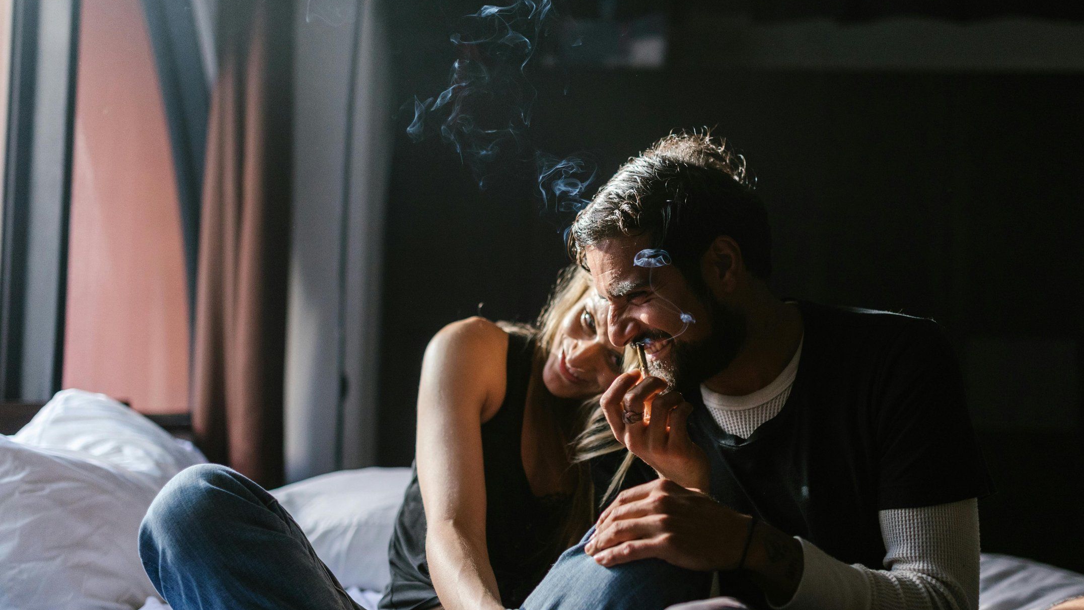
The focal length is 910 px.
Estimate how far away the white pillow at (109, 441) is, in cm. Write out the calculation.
Edges: (37, 412), (206, 460)
Physical size ≈ 35.9 cm
Size in pixels = sqrt((206 - 37)^2 + (460 - 412)^2) = 176 px
Depth = focal length * physical size / size in pixels = 910 * 35.9 / 176 = 185.6 cm
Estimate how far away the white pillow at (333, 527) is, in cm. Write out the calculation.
Edges: (269, 491), (404, 491)
Physical size ≈ 29.3 cm
Size in pixels = 404 - 269 = 135 px
Depth = focal length * physical size / size in pixels = 910 * 29.3 / 135 = 197.5 cm
